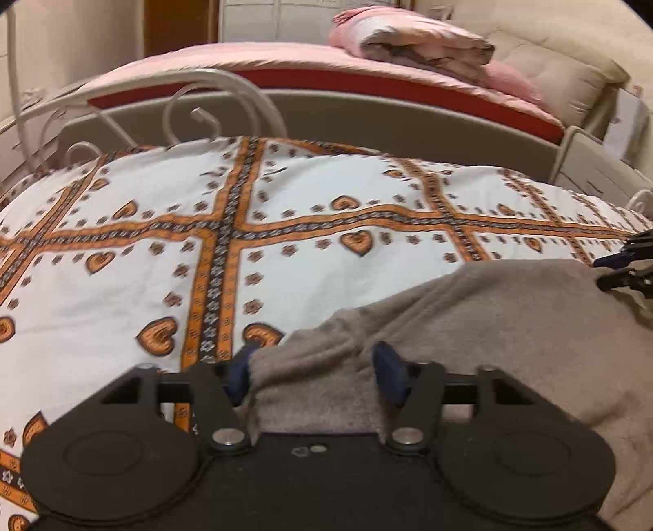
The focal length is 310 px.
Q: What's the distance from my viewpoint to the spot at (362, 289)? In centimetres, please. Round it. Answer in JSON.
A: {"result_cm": 18}
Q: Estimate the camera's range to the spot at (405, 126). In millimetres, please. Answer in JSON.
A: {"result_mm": 771}
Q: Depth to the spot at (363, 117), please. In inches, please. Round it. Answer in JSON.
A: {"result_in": 29}
